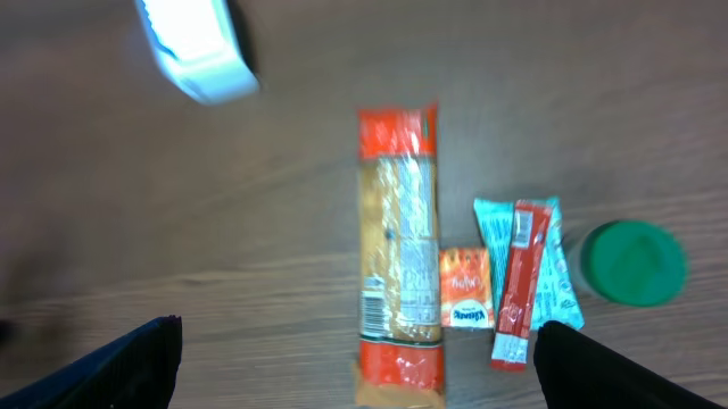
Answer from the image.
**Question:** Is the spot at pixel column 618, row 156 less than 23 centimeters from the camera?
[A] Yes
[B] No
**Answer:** [B]

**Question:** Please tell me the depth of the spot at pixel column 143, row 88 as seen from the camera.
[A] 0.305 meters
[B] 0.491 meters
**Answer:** [B]

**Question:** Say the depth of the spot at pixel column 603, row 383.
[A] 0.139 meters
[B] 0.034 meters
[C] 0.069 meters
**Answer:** [C]

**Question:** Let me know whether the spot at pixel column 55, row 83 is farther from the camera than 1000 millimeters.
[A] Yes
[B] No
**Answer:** [B]

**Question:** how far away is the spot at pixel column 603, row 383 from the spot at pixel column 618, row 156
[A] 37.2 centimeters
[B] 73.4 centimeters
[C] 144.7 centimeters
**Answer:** [A]

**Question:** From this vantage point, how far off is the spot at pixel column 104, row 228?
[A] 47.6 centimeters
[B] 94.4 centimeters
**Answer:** [A]

